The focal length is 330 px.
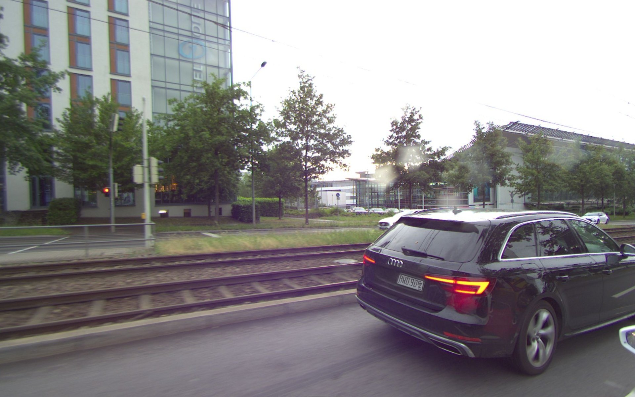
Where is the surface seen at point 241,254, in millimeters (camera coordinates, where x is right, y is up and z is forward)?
(-2392, -1589, 9962)

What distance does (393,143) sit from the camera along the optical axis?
3090 cm

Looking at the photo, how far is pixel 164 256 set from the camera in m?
9.09

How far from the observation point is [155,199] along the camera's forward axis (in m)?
31.4

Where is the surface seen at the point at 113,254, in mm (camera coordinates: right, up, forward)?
(-6021, -1505, 9497)

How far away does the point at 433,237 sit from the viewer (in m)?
2.51

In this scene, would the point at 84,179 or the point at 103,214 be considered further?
the point at 103,214

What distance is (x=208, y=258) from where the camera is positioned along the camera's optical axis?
939 centimetres

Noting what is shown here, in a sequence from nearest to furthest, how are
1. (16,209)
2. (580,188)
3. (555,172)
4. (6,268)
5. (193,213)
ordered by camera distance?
(6,268) < (16,209) < (193,213) < (555,172) < (580,188)

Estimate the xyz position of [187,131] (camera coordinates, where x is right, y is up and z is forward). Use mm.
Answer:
(-8143, 4105, 19974)

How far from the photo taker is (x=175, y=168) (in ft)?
75.1

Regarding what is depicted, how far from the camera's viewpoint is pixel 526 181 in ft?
152

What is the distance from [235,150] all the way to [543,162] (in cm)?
4510

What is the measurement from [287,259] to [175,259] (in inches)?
124

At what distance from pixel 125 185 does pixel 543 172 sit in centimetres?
5038

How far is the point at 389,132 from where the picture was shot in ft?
111

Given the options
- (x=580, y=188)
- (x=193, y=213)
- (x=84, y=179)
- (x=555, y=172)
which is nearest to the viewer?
(x=84, y=179)

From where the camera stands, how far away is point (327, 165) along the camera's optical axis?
26.8m

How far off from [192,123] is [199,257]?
13899mm

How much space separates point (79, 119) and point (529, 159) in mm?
51728

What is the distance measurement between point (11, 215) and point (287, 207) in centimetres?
2975

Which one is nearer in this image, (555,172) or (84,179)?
(84,179)

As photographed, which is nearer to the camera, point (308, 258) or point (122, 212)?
point (308, 258)
